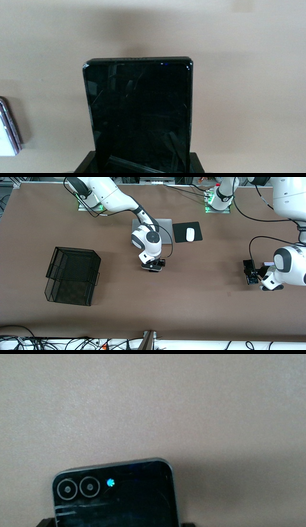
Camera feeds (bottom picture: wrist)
how far to strafe and how far to raise or lower to aim at the black flip phone at <116, 524>
In metres, please.

left: 0.000 and up: 0.017

